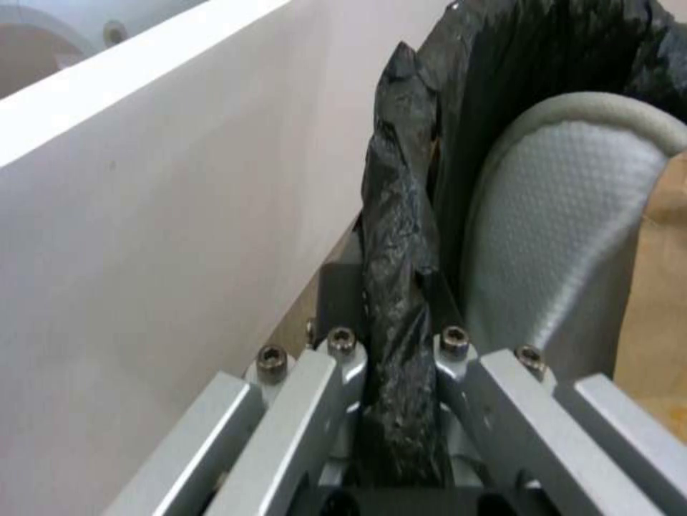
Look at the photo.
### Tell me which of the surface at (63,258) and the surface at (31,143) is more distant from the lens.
the surface at (63,258)

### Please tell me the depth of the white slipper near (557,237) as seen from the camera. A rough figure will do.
15 centimetres

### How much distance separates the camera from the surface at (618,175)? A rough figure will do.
13 centimetres

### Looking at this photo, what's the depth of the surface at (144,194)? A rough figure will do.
21 centimetres

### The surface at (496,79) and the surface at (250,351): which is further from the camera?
the surface at (250,351)

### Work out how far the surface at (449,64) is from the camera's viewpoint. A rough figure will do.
13 centimetres

